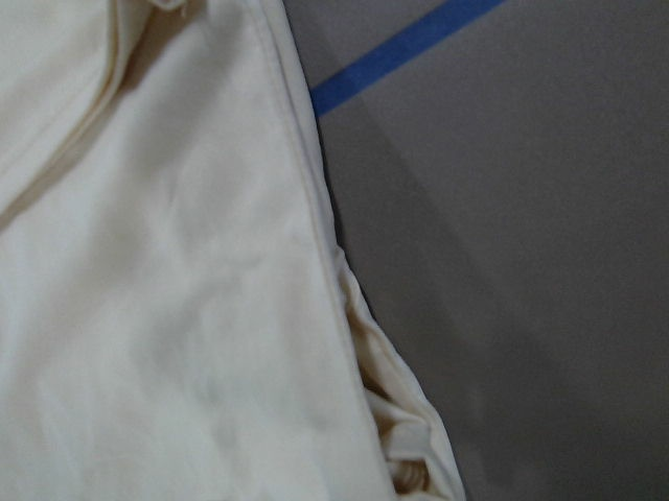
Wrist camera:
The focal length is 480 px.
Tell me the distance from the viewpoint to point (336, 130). Approximately 0.171 metres.
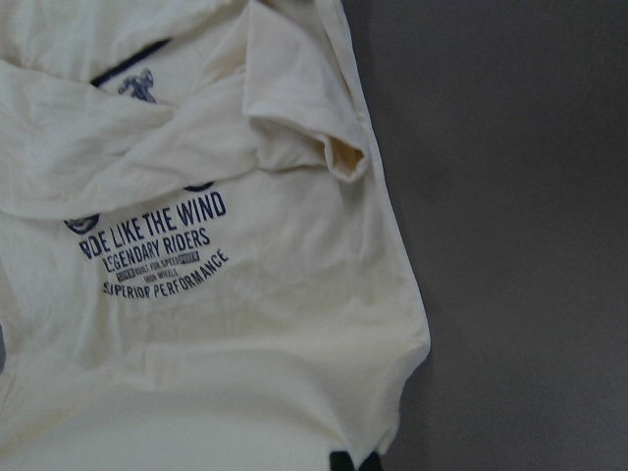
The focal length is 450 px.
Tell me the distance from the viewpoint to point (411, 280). Approximately 0.265 metres.
